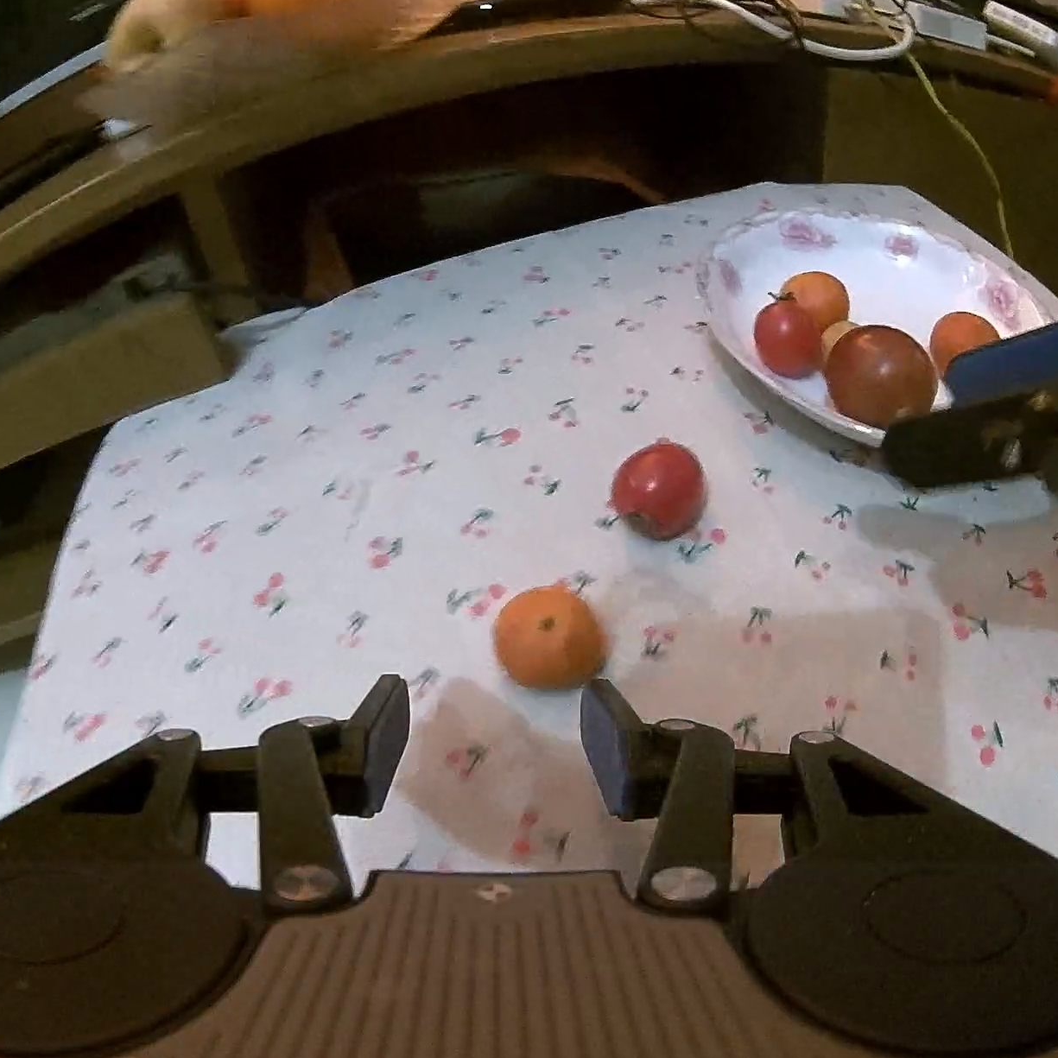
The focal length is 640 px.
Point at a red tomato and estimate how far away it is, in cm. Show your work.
Location: (660, 490)
Endpoints: (628, 457), (696, 525)
Size in the image = √((696 − 628)² + (525 − 457)²) = 96 px
Real size ≈ 3.1 cm
Distance from the camera = focal length × real size ÷ size in the image = 640 × 3.1 ÷ 96 = 20.7 cm
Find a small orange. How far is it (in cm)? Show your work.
Location: (548, 636)
Endpoints: (523, 591), (572, 689)
Size in the image = √((572 − 523)² + (689 − 591)²) = 110 px
Real size ≈ 3.0 cm
Distance from the camera = focal length × real size ÷ size in the image = 640 × 3.0 ÷ 110 = 17.5 cm
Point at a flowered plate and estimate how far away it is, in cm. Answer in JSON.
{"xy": [845, 242], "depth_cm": 26.9}
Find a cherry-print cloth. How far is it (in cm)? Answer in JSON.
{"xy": [316, 497], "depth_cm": 25.0}
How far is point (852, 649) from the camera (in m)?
0.173
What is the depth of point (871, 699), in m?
0.162
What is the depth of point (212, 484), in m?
0.266
